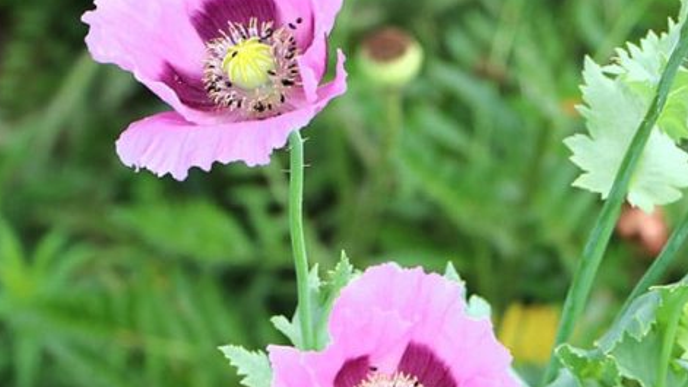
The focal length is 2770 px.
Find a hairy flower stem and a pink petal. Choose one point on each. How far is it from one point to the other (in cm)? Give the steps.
Hairy flower stem: pixel (652, 116), depth ≈ 102.4 cm
Pink petal: pixel (216, 139), depth ≈ 97.3 cm
Offset across the image ≈ 15.6 cm
Depth offset = 102.4 − 97.3 = 5.1 cm
Distance = √(offset across the image² + depth offset²) = √(15.6² + 5.1²) = 16.4 cm
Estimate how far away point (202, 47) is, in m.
1.046
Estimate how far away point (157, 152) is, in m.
0.973
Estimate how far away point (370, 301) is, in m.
1.014
